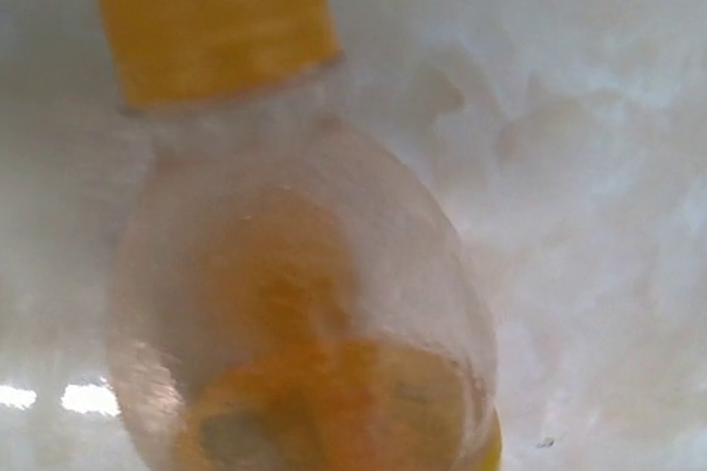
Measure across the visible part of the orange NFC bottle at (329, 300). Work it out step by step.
Physical size ≈ 8.7 cm
Edges: (112, 309), (476, 295)
Apparent size = sqrt((476 - 112)^2 + (309 - 295)^2) = 364 px
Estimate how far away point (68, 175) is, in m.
0.112
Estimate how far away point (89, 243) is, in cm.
11.8
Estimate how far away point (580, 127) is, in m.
0.139
